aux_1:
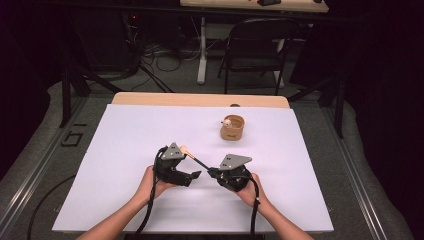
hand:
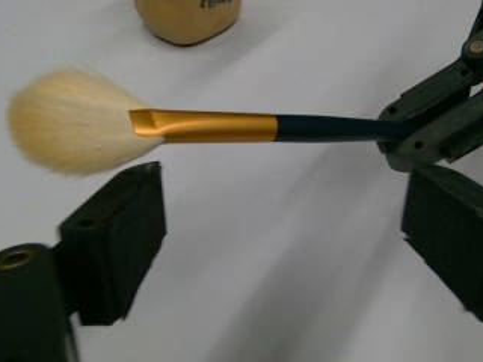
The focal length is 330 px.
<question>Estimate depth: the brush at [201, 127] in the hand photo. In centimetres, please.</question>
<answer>7.8</answer>
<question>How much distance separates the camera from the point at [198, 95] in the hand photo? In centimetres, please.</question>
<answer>22.9</answer>
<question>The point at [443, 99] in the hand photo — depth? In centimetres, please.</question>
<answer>11.7</answer>
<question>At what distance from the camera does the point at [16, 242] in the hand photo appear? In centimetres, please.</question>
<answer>16.8</answer>
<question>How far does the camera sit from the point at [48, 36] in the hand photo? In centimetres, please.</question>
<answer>26.1</answer>
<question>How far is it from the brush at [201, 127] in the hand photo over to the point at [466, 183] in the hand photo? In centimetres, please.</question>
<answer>6.9</answer>
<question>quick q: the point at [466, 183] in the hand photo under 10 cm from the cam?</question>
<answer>yes</answer>
